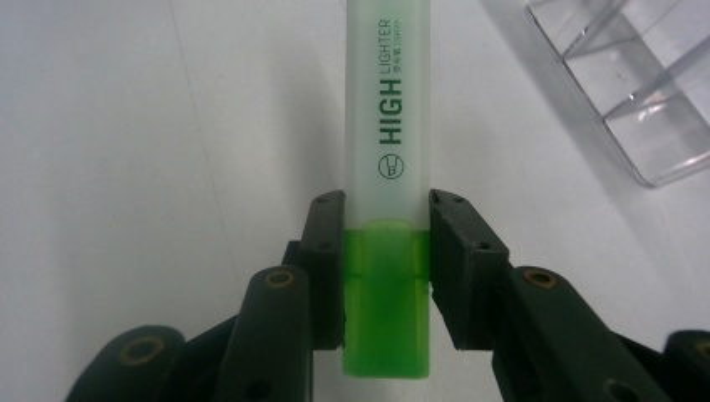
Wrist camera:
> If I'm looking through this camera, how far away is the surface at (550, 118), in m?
Somewhere near 0.191m.
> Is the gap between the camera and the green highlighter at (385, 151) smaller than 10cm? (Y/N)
Y.
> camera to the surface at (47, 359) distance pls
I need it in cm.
The camera is 13.8cm from the surface at (47, 359).
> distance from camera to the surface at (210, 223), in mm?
The camera is 159mm from the surface at (210, 223).
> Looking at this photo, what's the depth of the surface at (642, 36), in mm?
The surface at (642, 36) sits about 213mm away.
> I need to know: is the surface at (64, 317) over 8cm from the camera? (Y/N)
Y.
